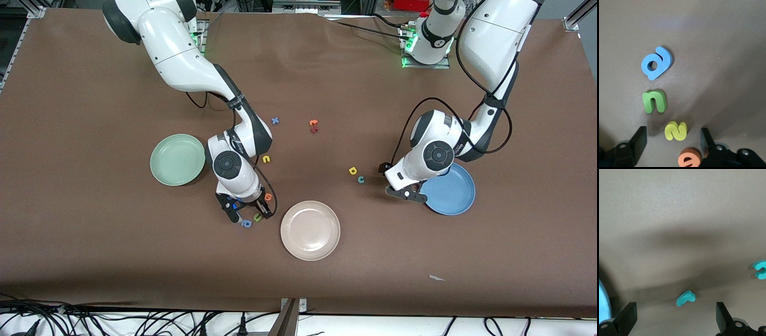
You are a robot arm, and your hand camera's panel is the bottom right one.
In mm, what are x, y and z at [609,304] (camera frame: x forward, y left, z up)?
(166, 90, -64)

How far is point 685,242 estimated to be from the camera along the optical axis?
16.9cm

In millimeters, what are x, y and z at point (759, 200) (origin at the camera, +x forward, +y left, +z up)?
(157, -91, 62)

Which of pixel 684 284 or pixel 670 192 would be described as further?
pixel 684 284

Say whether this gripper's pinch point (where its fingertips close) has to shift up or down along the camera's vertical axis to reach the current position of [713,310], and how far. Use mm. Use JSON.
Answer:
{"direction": "down", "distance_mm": 20}

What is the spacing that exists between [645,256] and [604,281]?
0.067m

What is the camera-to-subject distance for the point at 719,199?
0.156 m

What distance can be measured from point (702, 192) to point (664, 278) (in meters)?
0.117

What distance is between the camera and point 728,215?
161 millimetres

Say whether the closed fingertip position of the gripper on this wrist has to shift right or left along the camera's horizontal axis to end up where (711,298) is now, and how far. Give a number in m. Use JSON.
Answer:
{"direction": "right", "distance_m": 0.047}

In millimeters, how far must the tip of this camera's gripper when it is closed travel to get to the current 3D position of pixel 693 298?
27

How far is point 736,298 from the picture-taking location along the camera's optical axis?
18.9 centimetres

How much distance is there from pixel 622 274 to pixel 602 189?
0.104 m

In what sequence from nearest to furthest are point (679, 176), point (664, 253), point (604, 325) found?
point (604, 325)
point (679, 176)
point (664, 253)

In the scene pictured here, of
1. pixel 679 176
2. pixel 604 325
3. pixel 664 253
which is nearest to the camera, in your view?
pixel 604 325

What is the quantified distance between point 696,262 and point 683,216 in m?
0.060

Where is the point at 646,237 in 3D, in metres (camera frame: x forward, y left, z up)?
(0.167, 0.044, 0.018)

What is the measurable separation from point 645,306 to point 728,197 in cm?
18.0

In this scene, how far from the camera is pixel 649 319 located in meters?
0.196

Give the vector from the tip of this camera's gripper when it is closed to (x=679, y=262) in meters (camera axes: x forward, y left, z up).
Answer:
(0.011, -0.004, 0.051)

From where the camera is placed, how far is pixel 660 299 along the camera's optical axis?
0.618 feet

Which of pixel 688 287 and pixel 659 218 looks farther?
pixel 688 287

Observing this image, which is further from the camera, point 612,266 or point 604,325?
point 612,266

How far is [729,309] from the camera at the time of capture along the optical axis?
19.4 centimetres

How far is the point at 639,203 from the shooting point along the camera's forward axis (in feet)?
0.516

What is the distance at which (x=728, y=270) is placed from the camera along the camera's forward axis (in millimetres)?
179

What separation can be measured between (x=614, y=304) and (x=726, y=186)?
21.1cm
